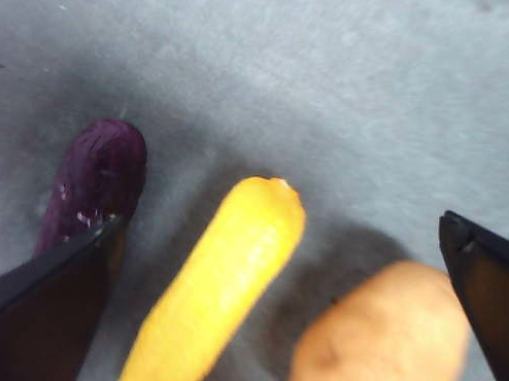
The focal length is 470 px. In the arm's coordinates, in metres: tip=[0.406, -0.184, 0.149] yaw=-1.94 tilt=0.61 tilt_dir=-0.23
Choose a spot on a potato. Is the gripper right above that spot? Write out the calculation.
Potato: pixel (383, 323)
Going straight down, the gripper lands at: (308, 240)
Error right in the image ≈ 0.020 m
Error up in the image ≈ -0.015 m
Image right, in the arm's axes = (cos(yaw), sin(yaw)) = (cos(-1.94), sin(-1.94)) = (-0.361, -0.933)
Image up, in the arm's axes = (-sin(yaw), cos(yaw)) = (0.933, -0.361)
Move = error right × image right + error up × image up = 0.020 × (-0.361, -0.933) + (-0.015) × (0.933, -0.361) = (-0.021, -0.013) m
Target = tip + move = (0.406, -0.184) + (-0.021, -0.013) = (0.385, -0.197) m
Length of the move = √((-0.021)² + (-0.013)²) = 0.025 m
Lined up (within 0.02 m)? 0.025 ≥ 0.02, so no
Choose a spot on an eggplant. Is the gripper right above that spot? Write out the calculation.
Eggplant: pixel (97, 180)
Going straight down, the gripper lands at: (308, 240)
Error right in the image ≈ -0.105 m
Error up in the image ≈ 0.030 m
Image right, in the arm's axes = (cos(yaw), sin(yaw)) = (cos(-1.94), sin(-1.94)) = (-0.361, -0.933)
Image up, in the arm's axes = (-sin(yaw), cos(yaw)) = (0.933, -0.361)
Move = error right × image right + error up × image up = -0.105 × (-0.361, -0.933) + 0.030 × (0.933, -0.361) = (0.066, 0.087) m
Target = tip + move = (0.406, -0.184) + (0.066, 0.087) = (0.472, -0.097) m
Length of the move = √(0.066² + 0.087²) = 0.109 m
Lined up (within 0.02 m)? 0.109 ≥ 0.02, so no
